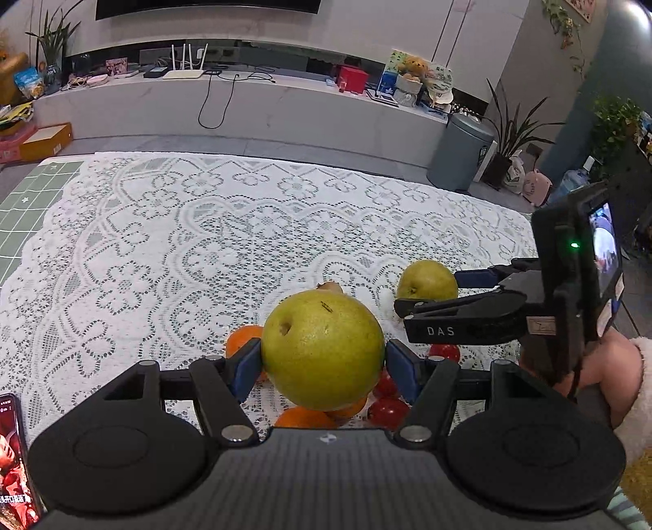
distant one of the spot at pixel (201,48), the spot at pixel (273,355): spot at pixel (201,48)
distance camera to the spot at pixel (539,138) (cm): 132
distance camera to the spot at pixel (249,226) (cm): 35
the spot at pixel (263,17) depth from viewpoint (cm): 110
camera range to the spot at pixel (141,236) (cm): 30
